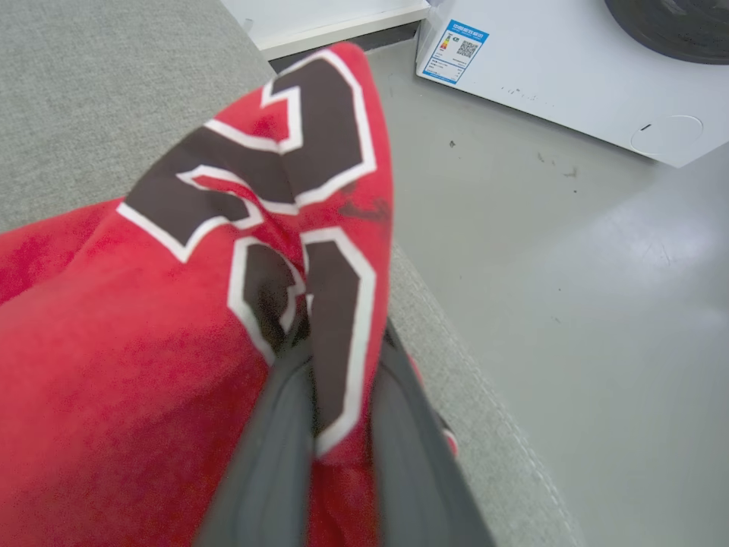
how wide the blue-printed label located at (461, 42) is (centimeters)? Approximately 7.6 cm
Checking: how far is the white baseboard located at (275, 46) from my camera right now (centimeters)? Approximately 56.1 cm
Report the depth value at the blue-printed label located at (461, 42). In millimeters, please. Approximately 679 mm
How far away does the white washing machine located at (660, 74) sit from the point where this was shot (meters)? Approximately 0.640 m
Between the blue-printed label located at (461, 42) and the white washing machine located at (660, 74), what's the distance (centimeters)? Approximately 36.3 cm
